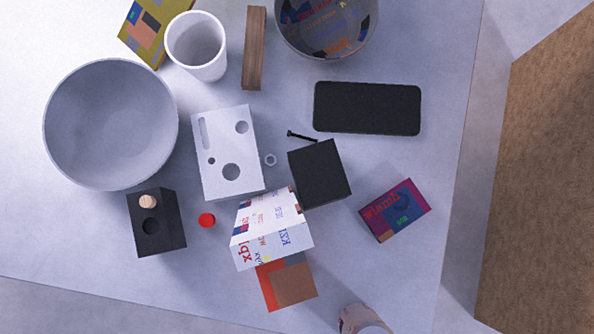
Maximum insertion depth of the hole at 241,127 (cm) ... 1
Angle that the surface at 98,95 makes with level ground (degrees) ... 48
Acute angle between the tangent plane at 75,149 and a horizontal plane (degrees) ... 53
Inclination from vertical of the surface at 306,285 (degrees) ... 90
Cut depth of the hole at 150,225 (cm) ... 1
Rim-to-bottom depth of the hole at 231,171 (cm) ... 2
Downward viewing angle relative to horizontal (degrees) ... 83
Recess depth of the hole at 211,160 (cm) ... 1
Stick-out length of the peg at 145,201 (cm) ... 2
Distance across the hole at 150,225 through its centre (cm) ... 2
